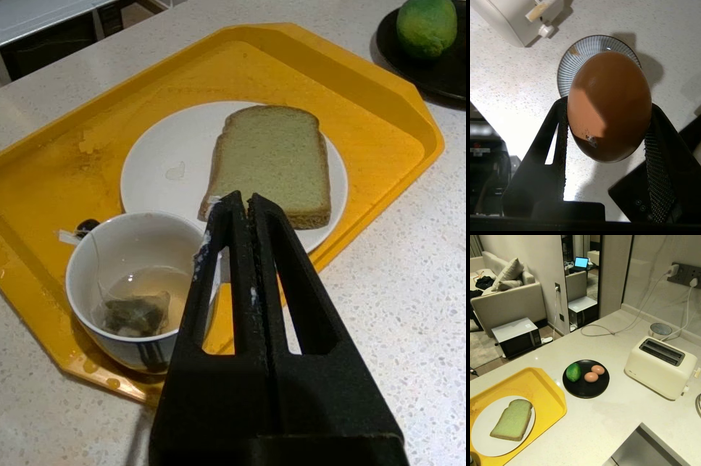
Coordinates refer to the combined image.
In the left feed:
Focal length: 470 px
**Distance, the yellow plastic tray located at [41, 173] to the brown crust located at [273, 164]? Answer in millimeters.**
220 mm

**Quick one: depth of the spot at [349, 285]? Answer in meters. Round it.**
0.39 m

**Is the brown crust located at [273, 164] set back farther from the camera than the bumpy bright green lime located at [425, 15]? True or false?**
False

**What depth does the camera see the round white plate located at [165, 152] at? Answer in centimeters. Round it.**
44 cm

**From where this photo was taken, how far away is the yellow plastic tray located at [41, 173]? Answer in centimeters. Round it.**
44 cm

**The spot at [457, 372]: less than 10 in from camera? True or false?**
False

